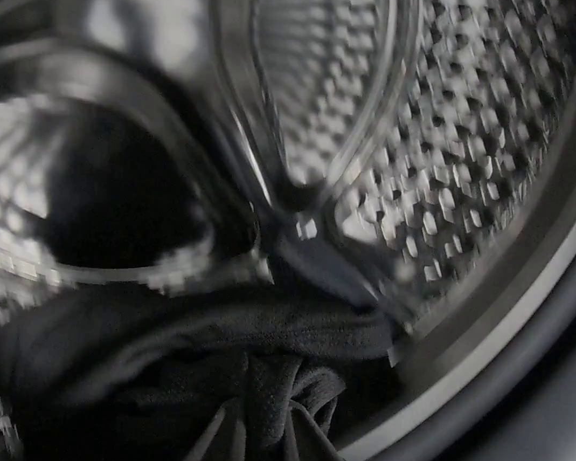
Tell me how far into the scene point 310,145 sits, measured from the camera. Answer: 24.9 cm
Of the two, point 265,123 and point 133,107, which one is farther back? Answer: point 265,123
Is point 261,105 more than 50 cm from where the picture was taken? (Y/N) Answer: N
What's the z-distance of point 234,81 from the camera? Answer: 18.3 cm
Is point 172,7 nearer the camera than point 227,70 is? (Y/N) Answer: Y
